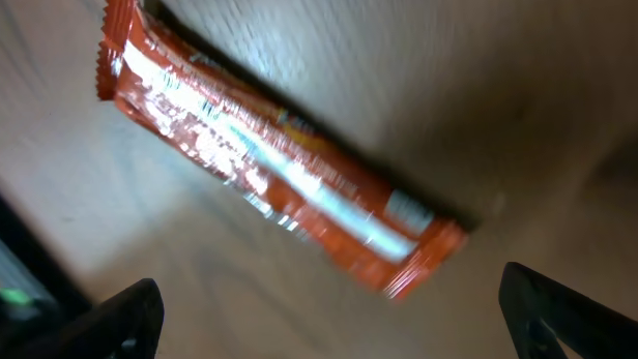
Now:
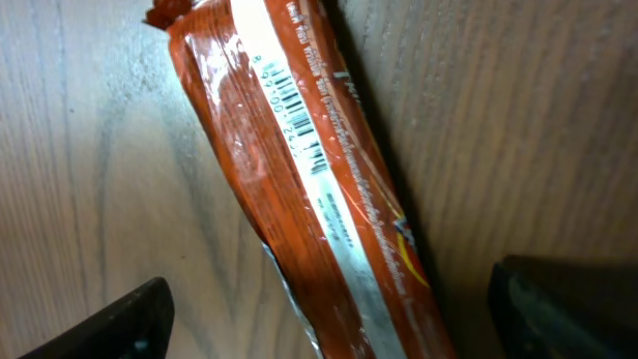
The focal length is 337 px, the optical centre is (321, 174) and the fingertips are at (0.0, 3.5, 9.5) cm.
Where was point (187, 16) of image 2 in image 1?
[117, 84]
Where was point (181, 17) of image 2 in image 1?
[115, 87]
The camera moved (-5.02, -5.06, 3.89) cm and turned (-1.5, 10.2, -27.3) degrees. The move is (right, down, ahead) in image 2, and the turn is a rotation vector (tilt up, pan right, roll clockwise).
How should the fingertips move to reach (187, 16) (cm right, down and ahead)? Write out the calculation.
Same point in image 1: (117, 84)
Lens distortion: small
Corrected for the turn = (117, 84) rotated by (1.5, -10.2, 27.3) degrees = (103, -47)
Parallax in x = 103 - 187 = -84 px
Pixels from centre = 103 - 321 = -218 px
Depth = (focal length * move right - pixels from centre * move ahead) / parallax = (337 * (-5.02) - (-218) * 3.89) / (-84) = (-1691.74 - (-848.02)) / (-84) = -843.72 / (-84) = 10.0 cm
Right of the camera = (x - centre x) * depth / focal length = (187 - 321) * 10.0 / 337 = -4.0 cm
Down from the camera = (y - centre y) * depth / focal length = (16 - 174) * 10.0 / 337 = -4.7 cm
From the fingertips = (right, down, depth) - fingertips = (-4.0, -4.7, 10.0) - (0.0, 3.5, 9.5) = (-4.0, -8.2, 0.5) cm
Between the fingers? no
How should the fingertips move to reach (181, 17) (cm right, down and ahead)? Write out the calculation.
Same point in image 1: (115, 87)
Lens distortion: small
Corrected for the turn = (115, 87) rotated by (1.5, -10.2, 27.3) degrees = (99, -45)
Parallax in x = 99 - 181 = -82 px
Pixels from centre = 99 - 321 = -222 px
Depth = (focal length * move right - pixels from centre * move ahead) / parallax = (337 * (-5.02) - (-222) * 3.89) / (-82) = (-1691.74 - (-863.58)) / (-82) = -828.16 / (-82) = 10.1 cm
Right of the camera = (x - centre x) * depth / focal length = (181 - 321) * 10.1 / 337 = -4.2 cm
Down from the camera = (y - centre y) * depth / focal length = (17 - 174) * 10.1 / 337 = -4.7 cm
From the fingertips = (right, down, depth) - fingertips = (-4.2, -4.7, 10.1) - (0.0, 3.5, 9.5) = (-4.2, -8.2, 0.6) cm
Between the fingers? no
